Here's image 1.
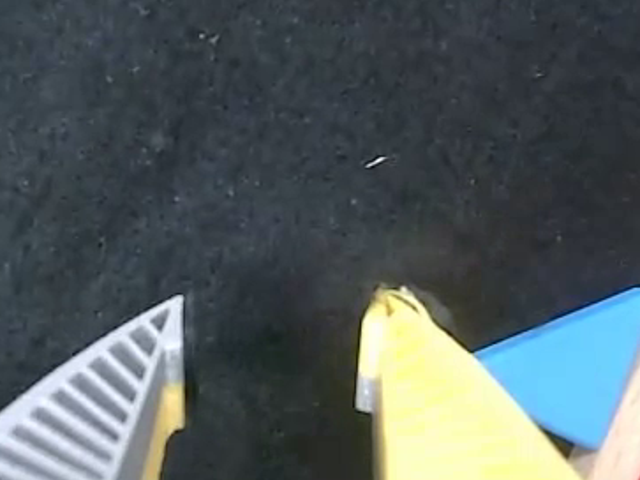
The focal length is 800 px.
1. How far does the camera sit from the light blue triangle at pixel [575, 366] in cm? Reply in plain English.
In camera coordinates, the light blue triangle at pixel [575, 366] has a depth of 16.2 cm.
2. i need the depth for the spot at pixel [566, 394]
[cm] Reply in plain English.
The distance between the lens and the spot at pixel [566, 394] is 16.2 cm.
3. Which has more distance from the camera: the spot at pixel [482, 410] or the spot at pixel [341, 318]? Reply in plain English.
Between the spot at pixel [341, 318] and the spot at pixel [482, 410], the object deeper in the scene is the spot at pixel [341, 318].
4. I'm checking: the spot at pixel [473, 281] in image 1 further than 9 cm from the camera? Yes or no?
yes
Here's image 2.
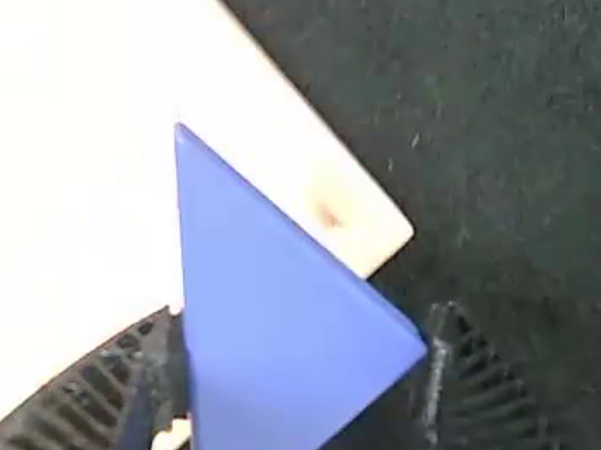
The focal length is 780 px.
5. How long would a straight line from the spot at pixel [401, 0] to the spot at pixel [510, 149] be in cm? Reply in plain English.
The actual distance between the spot at pixel [401, 0] and the spot at pixel [510, 149] is close to 3.5 cm.
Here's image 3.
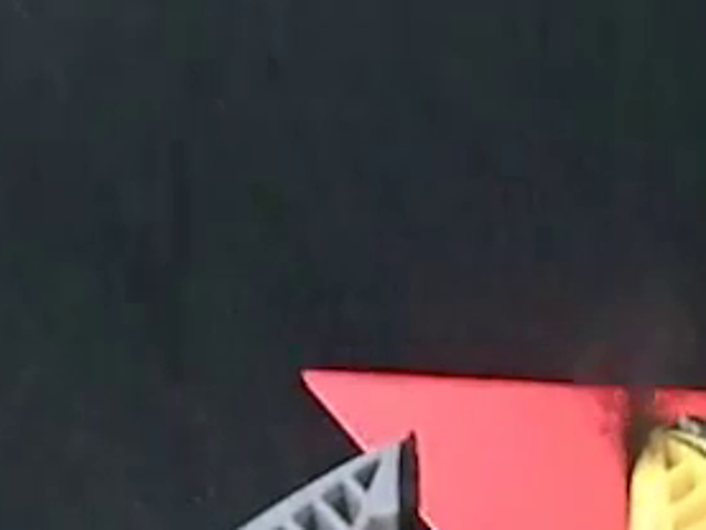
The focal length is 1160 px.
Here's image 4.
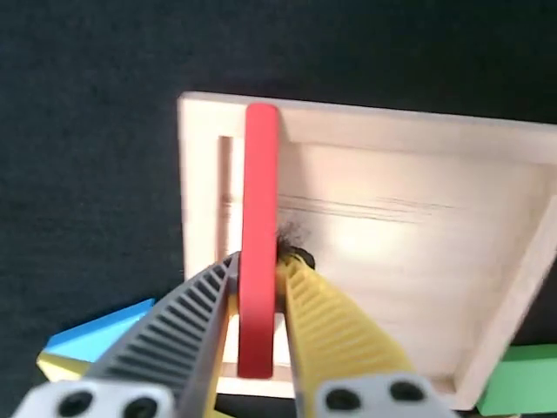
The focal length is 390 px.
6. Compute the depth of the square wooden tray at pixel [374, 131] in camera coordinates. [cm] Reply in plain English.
From the viewpoint of this photo, the square wooden tray at pixel [374, 131] is 10.6 cm away.
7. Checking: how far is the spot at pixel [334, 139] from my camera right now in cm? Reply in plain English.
The camera is separated from the spot at pixel [334, 139] by 10.8 cm.
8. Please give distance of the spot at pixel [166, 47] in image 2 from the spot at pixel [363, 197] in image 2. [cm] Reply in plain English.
As the crow flies, the spot at pixel [166, 47] in image 2 to the spot at pixel [363, 197] in image 2 is 4.6 cm.
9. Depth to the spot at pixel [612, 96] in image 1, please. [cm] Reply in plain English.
The spot at pixel [612, 96] in image 1 lies at roughly 17.0 cm from the camera.
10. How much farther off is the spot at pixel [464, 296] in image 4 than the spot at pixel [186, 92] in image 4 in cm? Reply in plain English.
The offset in depth of the spot at pixel [464, 296] in image 4 relative to the spot at pixel [186, 92] in image 4 is 3.2 cm.
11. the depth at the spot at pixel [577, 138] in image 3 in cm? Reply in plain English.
The z-distance from the camera to the spot at pixel [577, 138] in image 3 is 23.9 cm.
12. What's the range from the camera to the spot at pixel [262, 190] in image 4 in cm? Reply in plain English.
In camera coordinates, the spot at pixel [262, 190] in image 4 has a depth of 10.3 cm.
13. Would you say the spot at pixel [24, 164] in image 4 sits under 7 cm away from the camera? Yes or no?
no
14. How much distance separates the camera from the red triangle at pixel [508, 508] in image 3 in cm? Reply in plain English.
The scene depth at the red triangle at pixel [508, 508] in image 3 is 22.5 cm.
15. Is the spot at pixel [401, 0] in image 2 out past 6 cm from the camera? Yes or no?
yes
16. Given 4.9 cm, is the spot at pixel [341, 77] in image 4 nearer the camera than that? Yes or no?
no
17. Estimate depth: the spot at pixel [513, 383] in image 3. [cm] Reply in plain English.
The spot at pixel [513, 383] in image 3 sits 23.1 cm from the camera.
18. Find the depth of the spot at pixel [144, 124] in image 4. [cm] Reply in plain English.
The scene depth at the spot at pixel [144, 124] in image 4 is 11.2 cm.
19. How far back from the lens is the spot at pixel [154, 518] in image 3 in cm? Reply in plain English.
The camera is separated from the spot at pixel [154, 518] in image 3 by 23.7 cm.
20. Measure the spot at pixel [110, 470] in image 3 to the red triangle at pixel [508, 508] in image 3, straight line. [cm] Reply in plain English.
The segment joining the spot at pixel [110, 470] in image 3 and the red triangle at pixel [508, 508] in image 3 has a length of 8.1 cm.
